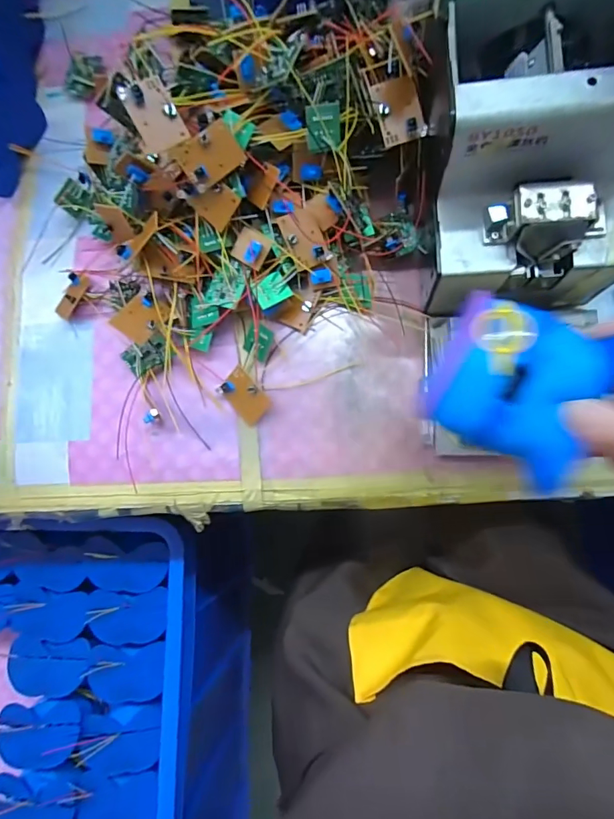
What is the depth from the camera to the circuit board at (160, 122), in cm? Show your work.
Opposite edges: (134, 81), (166, 153)
True size parallel to the image plane ≈ 5.4 cm
Size in the image = √((166 − 134)² + (153 − 81)²) = 79 px
Focal length ≈ 430 px
Depth = focal length × true size ÷ size in the image = 430 × 5.4 ÷ 79 = 29.4 cm
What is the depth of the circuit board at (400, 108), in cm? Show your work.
Opposite edges: (388, 79), (408, 142)
True size parallel to the image plane ≈ 4.7 cm
Size in the image = √((408 − 388)² + (142 − 79)²) = 66 px
Depth = focal length × true size ÷ size in the image = 430 × 4.7 ÷ 66 = 30.6 cm
